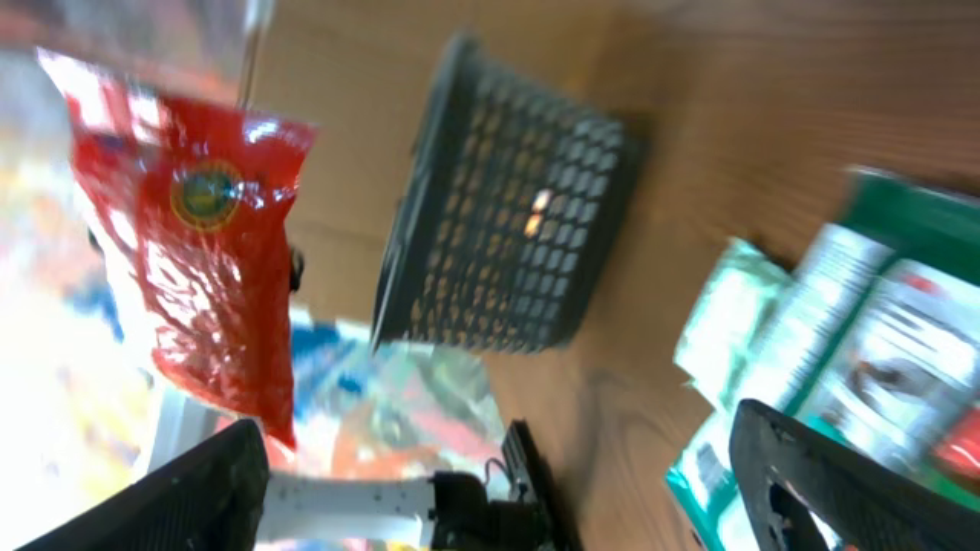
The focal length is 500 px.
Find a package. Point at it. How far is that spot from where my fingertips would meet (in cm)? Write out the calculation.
Where the fingertips would meet: at (484, 456), depth ~ 9.5 cm
Package: at (746, 282), depth ~ 39.1 cm
Forward = object depth - fingertip depth = 39.1 - 9.5 = 29.6 cm
Right of the fingertips ~ 20.6 cm
Down from the fingertips ~ -2.8 cm
Total distance = sqrt(forward**2 + right**2 + down**2) = sqrt(29.6**2 + 20.6**2 + (-2.8)**2) = 36.2 cm
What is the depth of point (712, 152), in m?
0.522
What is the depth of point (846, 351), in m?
0.317
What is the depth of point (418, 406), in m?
1.251
